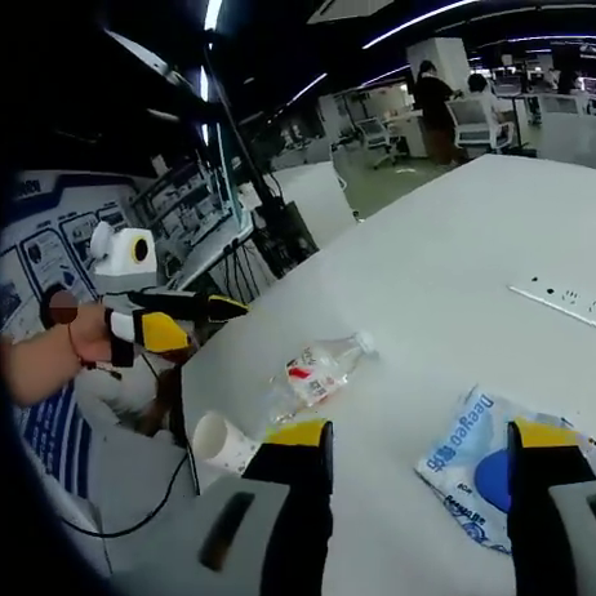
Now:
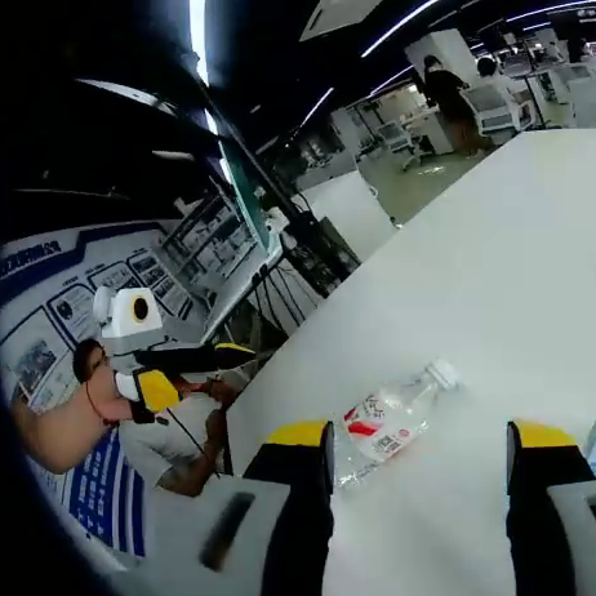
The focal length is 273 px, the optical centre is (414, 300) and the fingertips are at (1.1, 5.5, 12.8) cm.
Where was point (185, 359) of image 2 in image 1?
[180, 305]
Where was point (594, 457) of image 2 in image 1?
[466, 413]
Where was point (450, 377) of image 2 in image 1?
[370, 345]
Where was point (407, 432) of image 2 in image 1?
[332, 381]
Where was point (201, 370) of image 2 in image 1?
[192, 319]
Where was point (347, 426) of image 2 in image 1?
[288, 371]
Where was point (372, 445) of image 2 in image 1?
[304, 387]
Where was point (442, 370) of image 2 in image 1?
[365, 339]
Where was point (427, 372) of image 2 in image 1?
[353, 338]
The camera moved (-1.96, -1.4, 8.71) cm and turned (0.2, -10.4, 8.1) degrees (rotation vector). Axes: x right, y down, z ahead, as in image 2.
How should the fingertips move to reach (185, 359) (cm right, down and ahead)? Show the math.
Match in image 1: (180, 305)
Lens distortion: too large to triangulate
Depth ≈ 20.5 cm
Right of the camera ≈ -24.0 cm
Down from the camera ≈ 6.1 cm
Offset = (right, down, depth) - fingertips = (-24.0, 6.1, 20.5) - (1.1, 5.5, 12.8) = (-25.1, 0.6, 7.7) cm
Would the fingertips close on that exact spot? no
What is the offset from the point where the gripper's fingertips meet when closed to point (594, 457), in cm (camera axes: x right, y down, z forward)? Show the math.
Match in image 1: (466, 413)
Lens distortion: too large to triangulate
Depth ≈ 14.0 cm
Right of the camera ≈ 13.0 cm
Down from the camera ≈ 11.3 cm
Offset = (right, down, depth) - fingertips = (13.0, 11.3, 14.0) - (1.1, 5.5, 12.8) = (11.9, 5.8, 1.2) cm
Would the fingertips close on that exact spot? no
